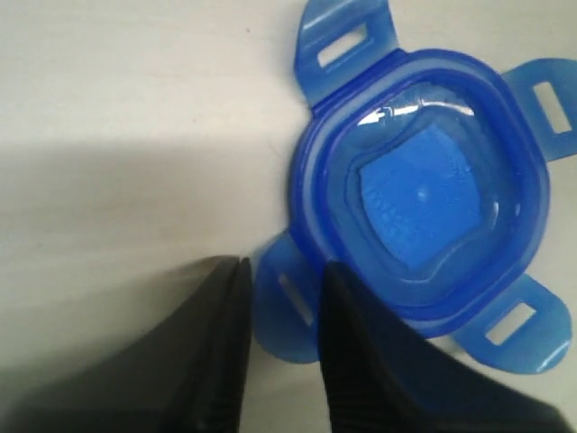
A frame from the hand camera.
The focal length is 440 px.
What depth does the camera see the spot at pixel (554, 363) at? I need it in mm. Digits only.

136

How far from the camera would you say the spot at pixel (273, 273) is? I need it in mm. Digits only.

127

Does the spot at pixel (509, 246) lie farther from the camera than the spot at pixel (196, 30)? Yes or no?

yes

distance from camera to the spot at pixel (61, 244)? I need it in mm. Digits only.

112

